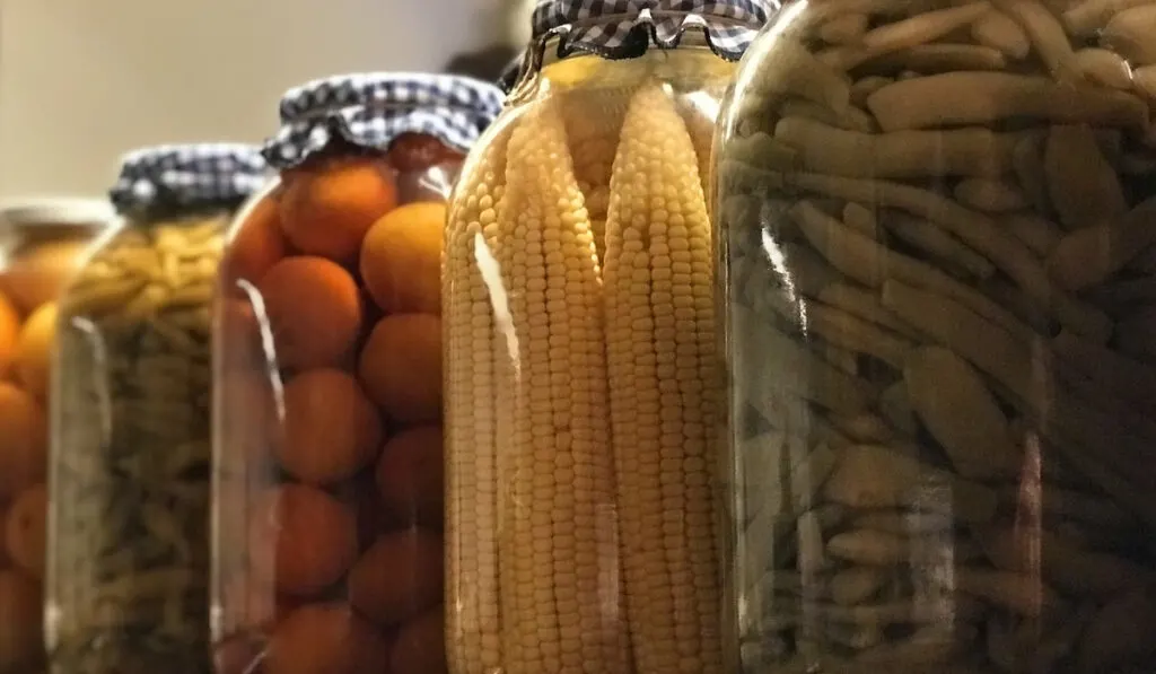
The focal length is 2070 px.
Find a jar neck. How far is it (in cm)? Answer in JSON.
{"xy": [624, 69], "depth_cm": 93.2}
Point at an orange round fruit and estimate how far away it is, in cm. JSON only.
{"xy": [336, 206], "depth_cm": 102.5}
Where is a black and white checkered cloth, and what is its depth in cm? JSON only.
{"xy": [381, 112], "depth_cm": 106.3}
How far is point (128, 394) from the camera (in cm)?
113.0
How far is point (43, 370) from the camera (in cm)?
120.5
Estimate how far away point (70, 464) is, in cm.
114.9
